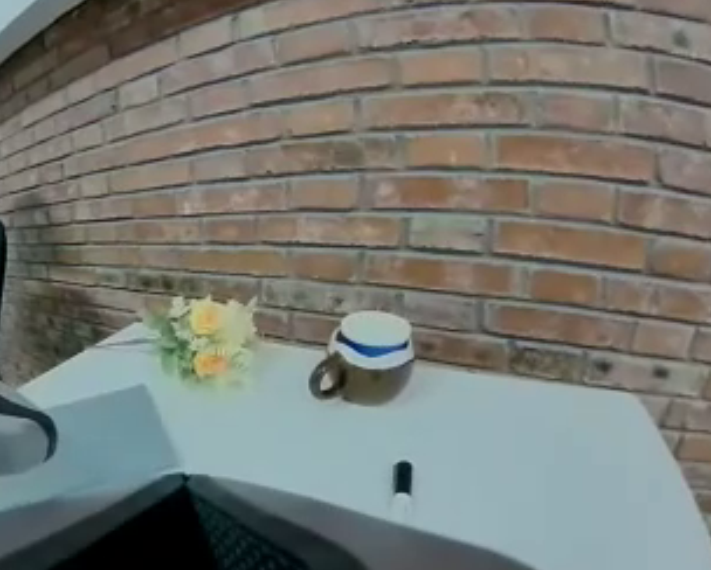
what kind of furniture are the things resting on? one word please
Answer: table
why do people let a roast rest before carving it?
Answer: resting helps the meat hold on to its juices when it's cut.
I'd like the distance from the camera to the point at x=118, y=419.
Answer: That's 31.9 centimeters.
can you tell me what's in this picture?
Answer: a bunch of flowers, a mug and a marker sit on a white table in front of a brick wall, with parts of a gripper at the edge of the view.
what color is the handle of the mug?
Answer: the mug's handle is brown.
